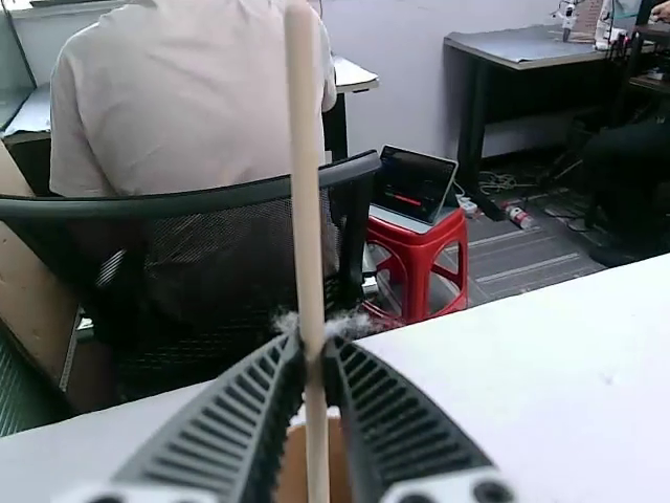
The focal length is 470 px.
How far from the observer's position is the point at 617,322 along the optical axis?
1.802ft

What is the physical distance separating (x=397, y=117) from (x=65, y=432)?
2.091 m

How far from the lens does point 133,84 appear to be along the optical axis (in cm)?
65.7

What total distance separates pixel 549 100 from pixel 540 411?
2.362 meters

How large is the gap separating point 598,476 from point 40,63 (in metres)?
2.268

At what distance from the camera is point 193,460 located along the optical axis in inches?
3.32

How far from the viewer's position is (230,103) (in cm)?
69.7

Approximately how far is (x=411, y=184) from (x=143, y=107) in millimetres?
982

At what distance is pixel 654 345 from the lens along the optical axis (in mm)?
514

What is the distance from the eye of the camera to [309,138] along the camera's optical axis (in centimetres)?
10.8

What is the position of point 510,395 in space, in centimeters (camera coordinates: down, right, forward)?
(14.4, 17.7, 48.4)

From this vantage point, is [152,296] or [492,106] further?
[492,106]

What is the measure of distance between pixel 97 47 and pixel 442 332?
23.48 inches

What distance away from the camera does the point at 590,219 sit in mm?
2081

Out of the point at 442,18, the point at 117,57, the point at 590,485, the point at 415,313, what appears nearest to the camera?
the point at 590,485

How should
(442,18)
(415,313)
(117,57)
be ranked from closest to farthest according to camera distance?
(117,57) → (415,313) → (442,18)

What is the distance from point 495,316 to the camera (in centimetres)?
58.1

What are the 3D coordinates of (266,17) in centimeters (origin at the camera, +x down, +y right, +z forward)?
(-34.1, -10.1, 68.4)

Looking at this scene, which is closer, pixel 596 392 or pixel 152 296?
pixel 596 392

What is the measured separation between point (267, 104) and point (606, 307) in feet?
1.761

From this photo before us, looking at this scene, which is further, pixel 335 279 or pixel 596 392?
pixel 335 279

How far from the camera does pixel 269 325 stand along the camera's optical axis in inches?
32.59

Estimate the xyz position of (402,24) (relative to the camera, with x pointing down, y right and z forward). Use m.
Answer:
(-1.025, 0.295, 2.124)
